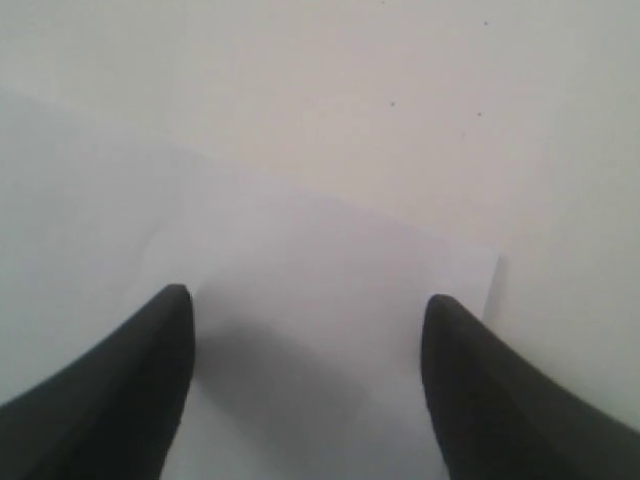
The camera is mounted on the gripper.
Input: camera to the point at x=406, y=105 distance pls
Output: about 138mm
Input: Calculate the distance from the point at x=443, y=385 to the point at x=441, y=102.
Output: about 75mm
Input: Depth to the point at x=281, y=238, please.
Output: about 133mm
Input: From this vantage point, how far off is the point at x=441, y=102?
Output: about 138mm
